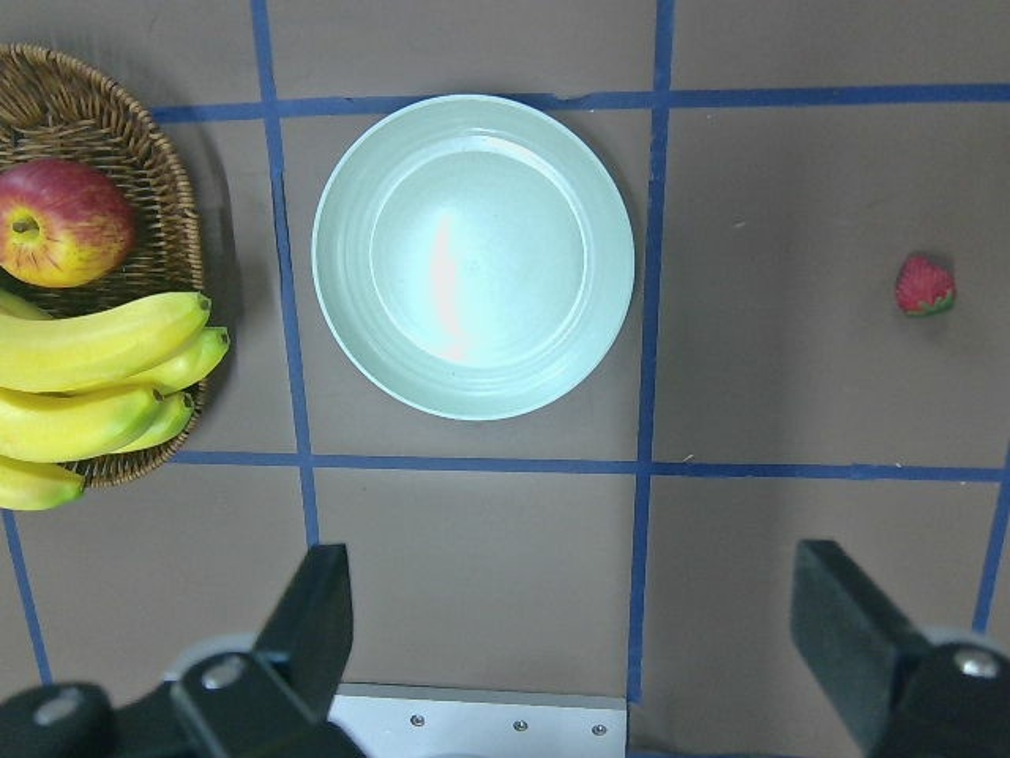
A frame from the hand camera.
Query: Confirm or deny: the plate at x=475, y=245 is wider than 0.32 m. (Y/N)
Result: N
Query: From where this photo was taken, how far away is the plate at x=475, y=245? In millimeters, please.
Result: 465 mm
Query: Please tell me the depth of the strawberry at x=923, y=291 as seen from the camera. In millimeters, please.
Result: 431 mm
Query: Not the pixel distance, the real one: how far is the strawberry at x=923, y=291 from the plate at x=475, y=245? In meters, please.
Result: 0.268 m
